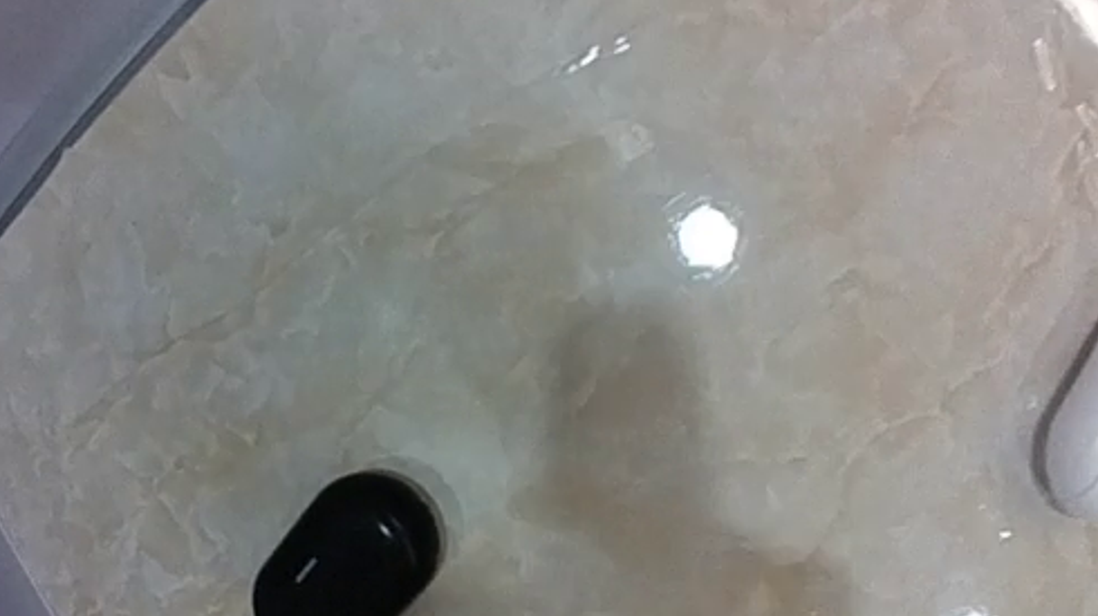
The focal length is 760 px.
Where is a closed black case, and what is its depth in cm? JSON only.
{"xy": [343, 567], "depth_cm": 20.0}
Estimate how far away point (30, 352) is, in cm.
25.6
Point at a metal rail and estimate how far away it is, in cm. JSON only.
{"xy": [90, 88], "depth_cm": 25.3}
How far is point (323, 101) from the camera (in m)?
0.223
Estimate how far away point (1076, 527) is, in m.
0.164
